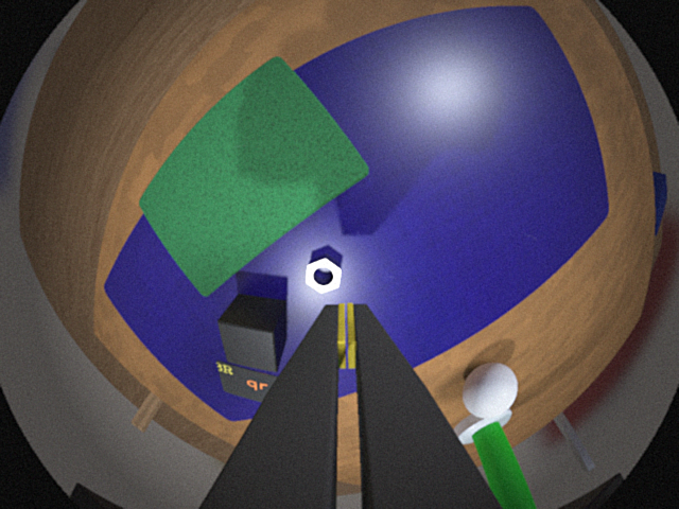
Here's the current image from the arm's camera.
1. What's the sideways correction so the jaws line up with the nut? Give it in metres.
left by 0.015 metres
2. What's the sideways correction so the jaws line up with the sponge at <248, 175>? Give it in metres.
left by 0.043 metres
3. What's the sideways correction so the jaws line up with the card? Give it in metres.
left by 0.095 metres
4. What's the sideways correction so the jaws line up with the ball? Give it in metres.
right by 0.123 metres
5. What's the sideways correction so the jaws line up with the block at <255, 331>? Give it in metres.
left by 0.050 metres
